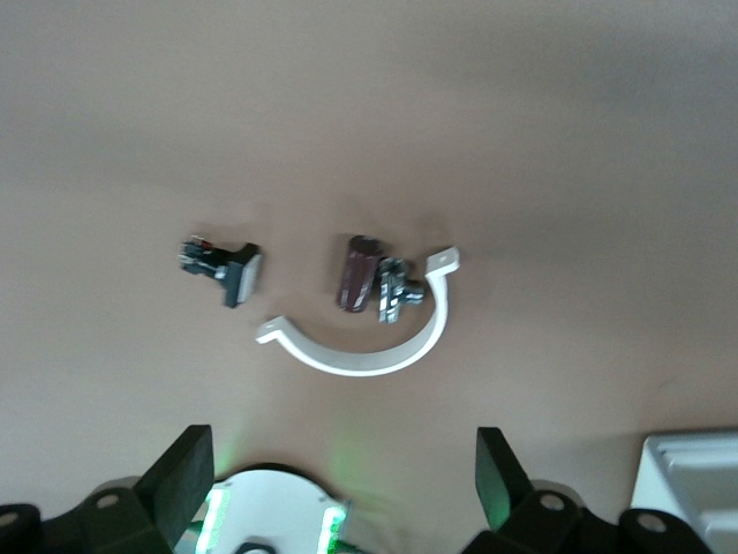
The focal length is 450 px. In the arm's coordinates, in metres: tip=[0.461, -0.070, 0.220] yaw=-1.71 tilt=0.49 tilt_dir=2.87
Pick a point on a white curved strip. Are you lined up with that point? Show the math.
White curved strip: at (337, 362)
Going straight down, the gripper lands at: (377, 206)
Gap right in the picture ≈ -0.040 m
Gap up in the picture ≈ -0.159 m
Picture right, in the arm's axes = (cos(yaw), sin(yaw)) = (cos(-1.71), sin(-1.71)) = (-0.139, -0.990)
Picture up, in the arm's axes = (-sin(yaw), cos(yaw)) = (0.990, -0.139)
Move = gap right * picture right + gap up * picture up = -0.040 * (-0.139, -0.990) + (-0.159) * (0.990, -0.139) = (-0.152, 0.062) m
Goal = tip + move = (0.461, -0.070) + (-0.152, 0.062) = (0.309, -0.008) m
Length of the move = sqrt((-0.152)^2 + 0.062^2) = 0.164 m
Lined up (within 0.02 m)? 0.164 >= 0.02, so no
